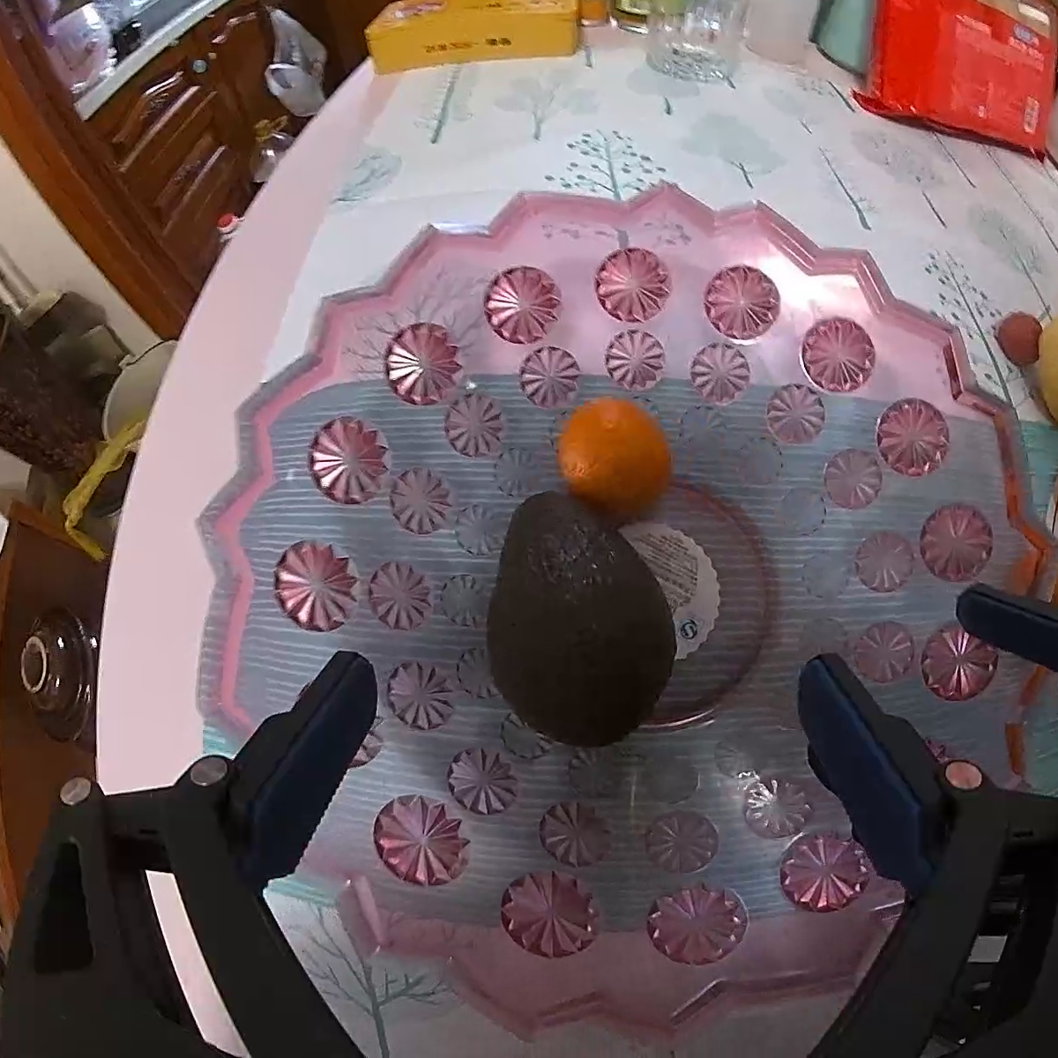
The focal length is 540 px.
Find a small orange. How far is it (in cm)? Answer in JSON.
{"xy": [615, 459], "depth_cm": 17.6}
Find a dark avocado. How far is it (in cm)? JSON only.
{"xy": [580, 622], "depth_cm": 14.4}
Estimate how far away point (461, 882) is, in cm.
12.4
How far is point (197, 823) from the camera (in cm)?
5.3
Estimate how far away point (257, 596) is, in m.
0.14
